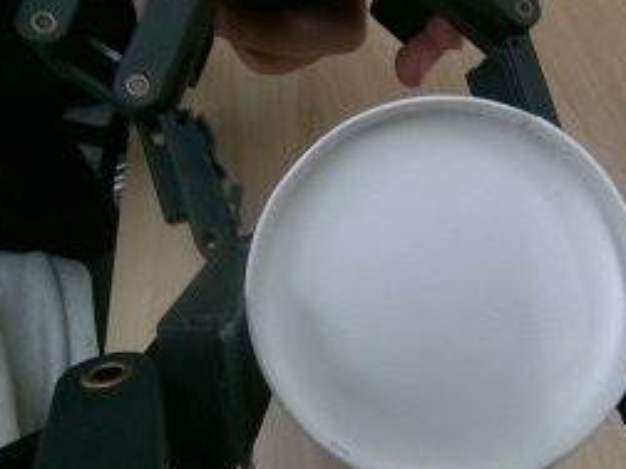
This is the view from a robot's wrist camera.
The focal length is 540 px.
Operator: Which is further off, the point at 321,380 or the point at 252,214?
(a) the point at 252,214
(b) the point at 321,380
Robot: a
Operator: does the point at 396,423 sit closer to the lens than the point at 612,23 does
(a) Yes
(b) No
Robot: a
Operator: the depth at the point at 428,189?
(a) 7.8 centimeters
(b) 4.0 centimeters
Robot: a
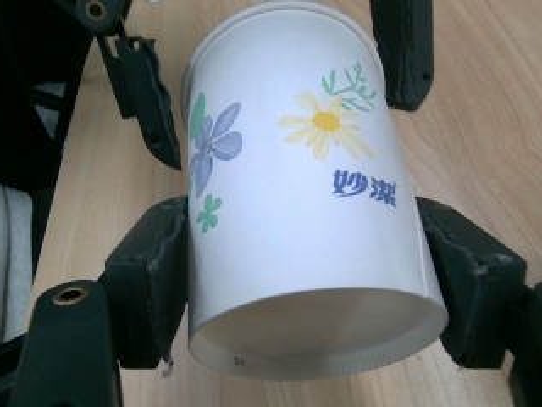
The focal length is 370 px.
Operator: Which is further off, the point at 446,65 or the point at 532,338?
(a) the point at 532,338
(b) the point at 446,65
Robot: b
Operator: does the point at 517,375 sit closer to the lens than the point at 99,63 does
(a) No
(b) Yes
Robot: b
Operator: the depth at the point at 239,295?
(a) 3.5 centimeters
(b) 6.5 centimeters
(c) 22.3 centimeters
(d) 12.1 centimeters
Robot: b
